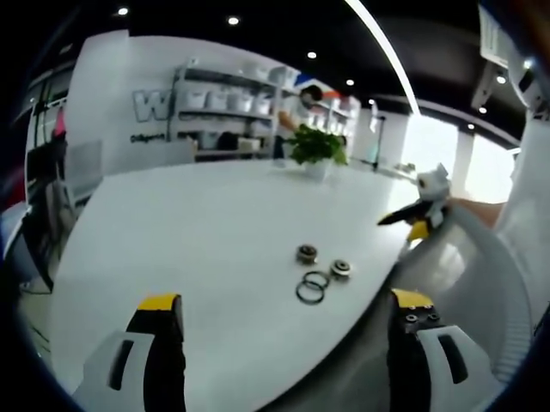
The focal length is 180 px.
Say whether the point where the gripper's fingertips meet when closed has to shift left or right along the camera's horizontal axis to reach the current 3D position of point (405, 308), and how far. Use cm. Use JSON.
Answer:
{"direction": "right", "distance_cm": 6.4}

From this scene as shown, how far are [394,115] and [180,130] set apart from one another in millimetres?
5403

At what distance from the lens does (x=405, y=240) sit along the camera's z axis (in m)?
0.452

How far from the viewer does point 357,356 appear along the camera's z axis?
0.159 m

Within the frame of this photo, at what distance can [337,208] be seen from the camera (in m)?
0.626

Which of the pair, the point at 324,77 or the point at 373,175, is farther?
the point at 324,77

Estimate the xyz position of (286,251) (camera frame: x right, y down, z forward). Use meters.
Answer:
(0.010, 0.081, 0.357)

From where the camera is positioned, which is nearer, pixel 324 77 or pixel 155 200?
pixel 155 200

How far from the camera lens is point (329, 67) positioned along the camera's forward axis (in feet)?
10.510

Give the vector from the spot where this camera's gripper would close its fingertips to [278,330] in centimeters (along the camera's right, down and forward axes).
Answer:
(-0.7, 9.1, 8.0)

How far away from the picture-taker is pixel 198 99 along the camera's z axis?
5.529ft

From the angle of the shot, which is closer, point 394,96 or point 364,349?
point 364,349

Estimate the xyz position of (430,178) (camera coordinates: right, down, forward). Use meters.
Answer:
(0.307, -0.068, 0.278)

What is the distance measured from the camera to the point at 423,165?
372.7 centimetres

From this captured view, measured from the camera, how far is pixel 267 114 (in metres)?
2.387

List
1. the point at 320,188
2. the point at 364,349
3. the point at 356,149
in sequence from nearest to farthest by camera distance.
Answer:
the point at 364,349 → the point at 320,188 → the point at 356,149

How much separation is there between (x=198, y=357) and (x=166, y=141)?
2746mm

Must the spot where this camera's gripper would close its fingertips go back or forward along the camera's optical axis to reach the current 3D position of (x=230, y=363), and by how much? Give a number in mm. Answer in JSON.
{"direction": "forward", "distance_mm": 26}

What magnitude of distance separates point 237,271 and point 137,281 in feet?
0.576

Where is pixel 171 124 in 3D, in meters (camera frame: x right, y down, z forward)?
(-1.553, -1.219, 2.034)

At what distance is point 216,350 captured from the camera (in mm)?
153

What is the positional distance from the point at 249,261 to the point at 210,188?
1.431 ft

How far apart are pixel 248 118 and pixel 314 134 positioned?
2.235 metres

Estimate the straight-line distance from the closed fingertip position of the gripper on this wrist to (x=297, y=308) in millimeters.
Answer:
142

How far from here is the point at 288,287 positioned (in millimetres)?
268

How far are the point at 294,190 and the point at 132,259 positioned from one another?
0.622 meters

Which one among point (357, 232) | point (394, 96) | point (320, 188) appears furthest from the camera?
point (394, 96)
